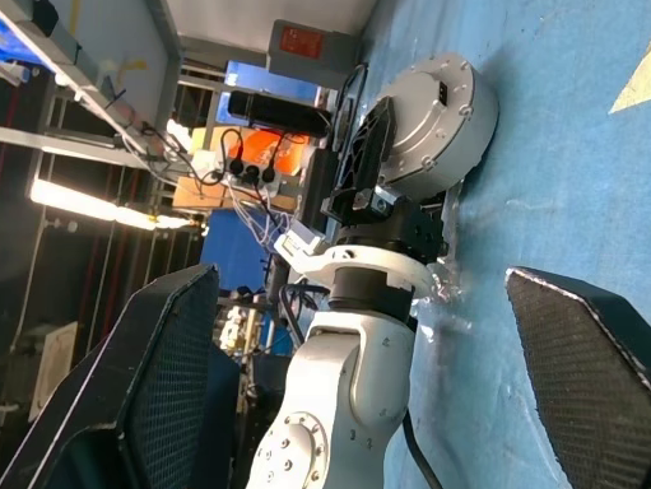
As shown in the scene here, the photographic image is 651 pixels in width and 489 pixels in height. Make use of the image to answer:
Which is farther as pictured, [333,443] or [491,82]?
[491,82]

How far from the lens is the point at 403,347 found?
0.28 meters

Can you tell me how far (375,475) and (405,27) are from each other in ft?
1.57

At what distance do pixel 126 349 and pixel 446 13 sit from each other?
0.44 metres

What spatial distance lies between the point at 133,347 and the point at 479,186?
0.25 meters

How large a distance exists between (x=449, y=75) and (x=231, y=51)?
0.94 m

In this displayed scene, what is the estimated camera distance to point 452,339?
0.28 meters

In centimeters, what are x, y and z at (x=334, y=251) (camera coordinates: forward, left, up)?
(29.7, -0.5, -0.4)

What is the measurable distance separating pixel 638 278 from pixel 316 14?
0.89 meters

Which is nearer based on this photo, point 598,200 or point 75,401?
point 75,401

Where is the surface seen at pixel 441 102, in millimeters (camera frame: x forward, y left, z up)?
(284, -65, 80)

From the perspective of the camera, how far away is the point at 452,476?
0.832ft

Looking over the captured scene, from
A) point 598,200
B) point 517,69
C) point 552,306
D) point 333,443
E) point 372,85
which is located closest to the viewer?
point 552,306

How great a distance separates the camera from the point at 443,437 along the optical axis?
27.1cm

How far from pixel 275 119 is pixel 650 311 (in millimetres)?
1015

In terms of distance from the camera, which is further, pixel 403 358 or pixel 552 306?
pixel 403 358

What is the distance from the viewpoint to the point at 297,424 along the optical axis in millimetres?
259

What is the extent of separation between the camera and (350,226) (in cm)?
30.3

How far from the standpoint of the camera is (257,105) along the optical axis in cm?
110.6

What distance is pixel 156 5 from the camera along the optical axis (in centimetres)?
86.9

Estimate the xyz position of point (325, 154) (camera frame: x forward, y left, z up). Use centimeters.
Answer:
(92.4, 0.0, 16.4)

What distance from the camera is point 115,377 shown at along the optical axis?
0.211 feet

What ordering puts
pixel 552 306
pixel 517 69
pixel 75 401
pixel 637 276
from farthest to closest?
pixel 517 69, pixel 637 276, pixel 552 306, pixel 75 401
